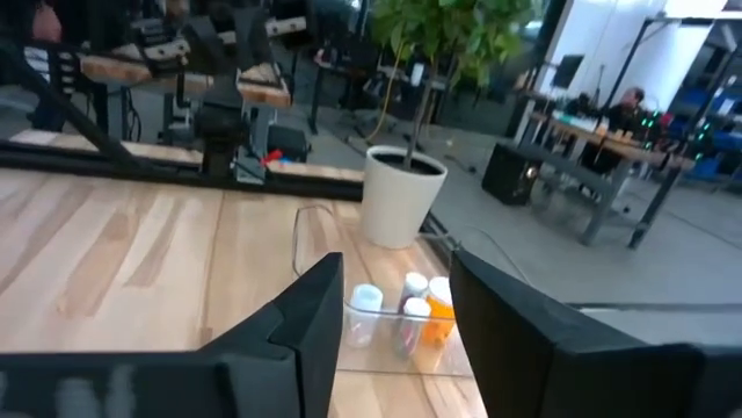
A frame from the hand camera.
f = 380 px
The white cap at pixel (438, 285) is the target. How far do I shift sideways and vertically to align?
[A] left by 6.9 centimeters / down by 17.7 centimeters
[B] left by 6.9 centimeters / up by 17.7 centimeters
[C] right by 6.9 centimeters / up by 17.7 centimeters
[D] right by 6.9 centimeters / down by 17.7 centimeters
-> [D]
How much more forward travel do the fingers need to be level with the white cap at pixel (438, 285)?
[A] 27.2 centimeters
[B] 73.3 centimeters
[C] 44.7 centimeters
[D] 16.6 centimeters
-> [A]
